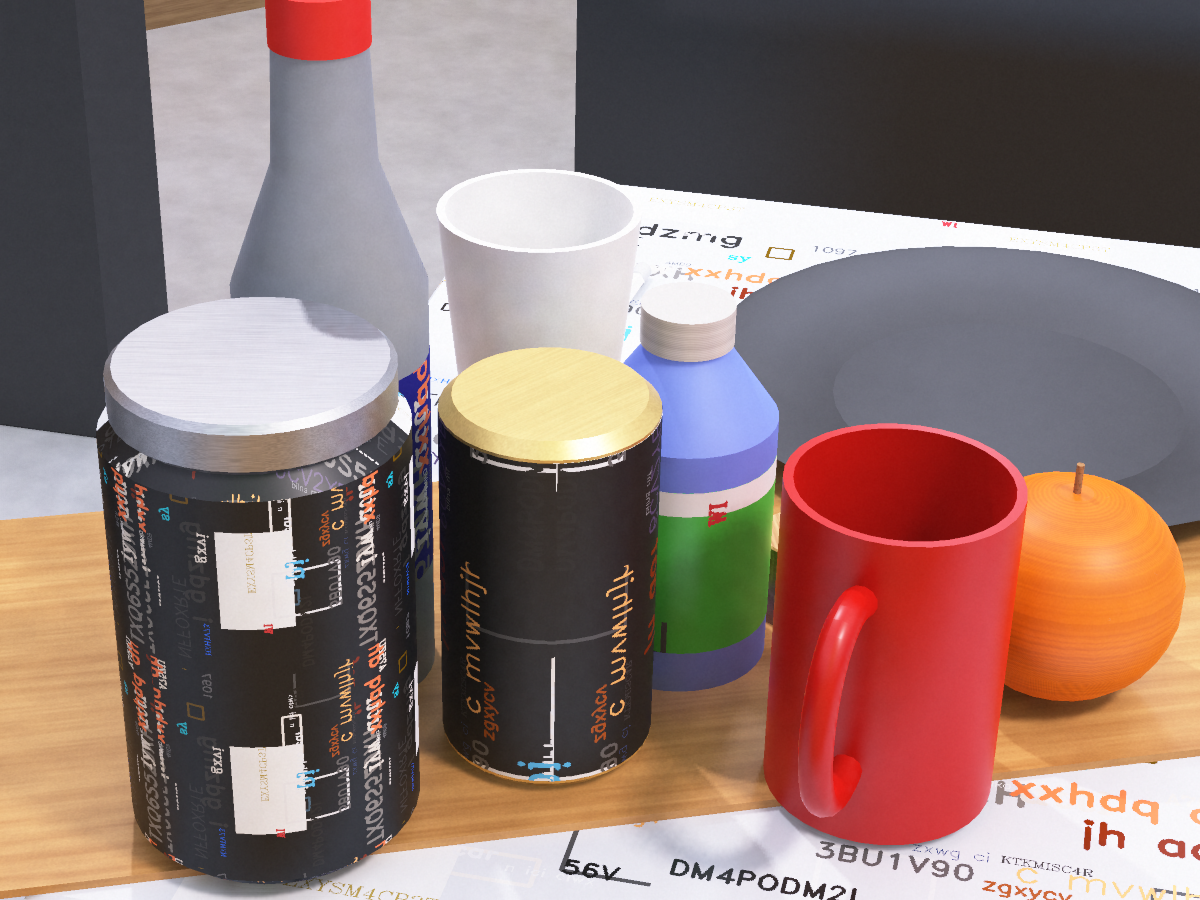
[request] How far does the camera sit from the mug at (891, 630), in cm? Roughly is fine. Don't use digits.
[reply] Sixty-six centimetres
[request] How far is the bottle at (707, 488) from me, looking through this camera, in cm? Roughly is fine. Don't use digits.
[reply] Seventy-three centimetres
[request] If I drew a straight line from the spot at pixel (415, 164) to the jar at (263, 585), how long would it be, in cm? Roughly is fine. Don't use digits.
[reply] Two hundred thirty-eight centimetres
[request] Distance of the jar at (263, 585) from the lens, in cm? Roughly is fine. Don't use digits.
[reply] Sixty-two centimetres
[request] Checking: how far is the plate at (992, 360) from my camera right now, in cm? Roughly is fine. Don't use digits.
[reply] Ninety-seven centimetres
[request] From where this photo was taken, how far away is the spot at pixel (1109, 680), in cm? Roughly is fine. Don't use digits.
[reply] Seventy-four centimetres
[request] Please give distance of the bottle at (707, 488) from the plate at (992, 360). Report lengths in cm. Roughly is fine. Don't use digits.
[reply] Twenty-seven centimetres
